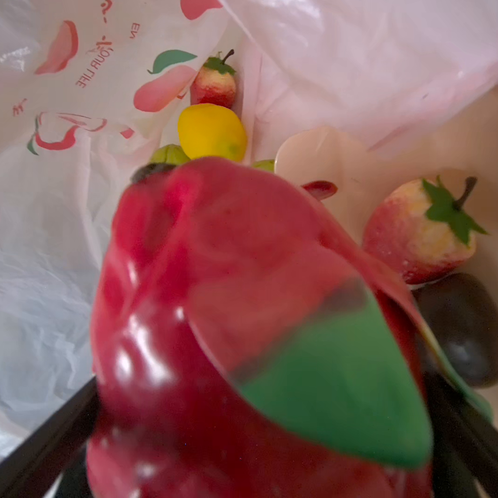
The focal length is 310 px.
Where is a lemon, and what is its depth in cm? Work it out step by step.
Pixel: (212, 131)
Endpoints: (177, 129), (245, 134)
Size in pixels = √((245 - 177)² + (134 - 129)²) = 68 px
Physical size ≈ 7.0 cm
Distance from the camera = focal length · physical size / size in pixels = 310 · 7.0 / 68 = 31.9 cm
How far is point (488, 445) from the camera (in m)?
0.07
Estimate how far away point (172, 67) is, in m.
0.26
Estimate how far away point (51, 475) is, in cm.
6.9
